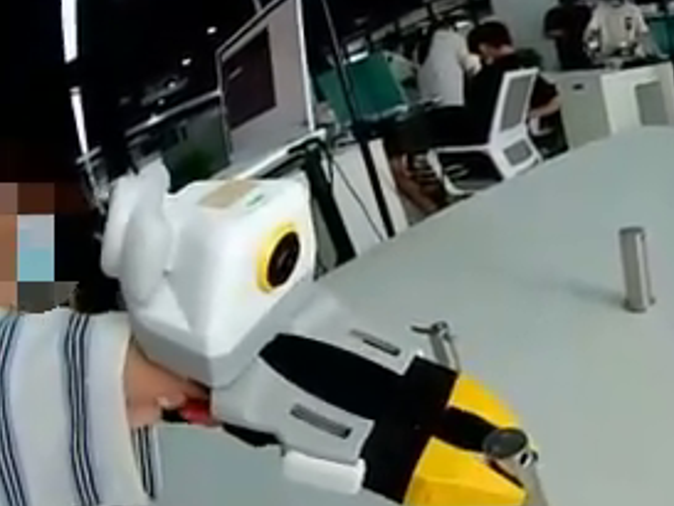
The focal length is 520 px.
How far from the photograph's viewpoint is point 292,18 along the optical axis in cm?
75.8

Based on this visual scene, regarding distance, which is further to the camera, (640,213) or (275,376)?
(640,213)

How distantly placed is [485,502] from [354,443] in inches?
2.21

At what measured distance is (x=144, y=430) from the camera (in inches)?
9.27

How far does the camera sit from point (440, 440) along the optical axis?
0.626 feet

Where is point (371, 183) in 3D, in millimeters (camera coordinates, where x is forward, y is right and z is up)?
(2137, 130, 281)

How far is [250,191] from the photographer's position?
199mm

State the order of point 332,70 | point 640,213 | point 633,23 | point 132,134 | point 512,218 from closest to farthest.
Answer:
point 640,213
point 512,218
point 332,70
point 633,23
point 132,134

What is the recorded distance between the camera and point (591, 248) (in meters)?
0.492

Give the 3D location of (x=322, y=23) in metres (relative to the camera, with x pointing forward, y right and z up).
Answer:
(2.012, -0.119, 0.939)

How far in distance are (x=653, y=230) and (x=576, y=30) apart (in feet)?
15.748

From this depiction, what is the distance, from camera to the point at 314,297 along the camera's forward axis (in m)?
0.250

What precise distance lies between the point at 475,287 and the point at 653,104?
372.2cm

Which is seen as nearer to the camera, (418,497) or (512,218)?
(418,497)

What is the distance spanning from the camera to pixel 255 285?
7.58 inches

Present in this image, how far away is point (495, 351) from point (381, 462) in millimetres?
217

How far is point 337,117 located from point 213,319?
7.005ft

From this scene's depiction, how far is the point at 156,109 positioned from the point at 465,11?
11.938 ft

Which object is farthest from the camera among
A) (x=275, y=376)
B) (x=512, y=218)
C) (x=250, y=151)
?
(x=250, y=151)

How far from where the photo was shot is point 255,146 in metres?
0.944

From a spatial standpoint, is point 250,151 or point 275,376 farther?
point 250,151

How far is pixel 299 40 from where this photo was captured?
2.462ft

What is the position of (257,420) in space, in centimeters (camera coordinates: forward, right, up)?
(19.2, -3.2, -6.1)
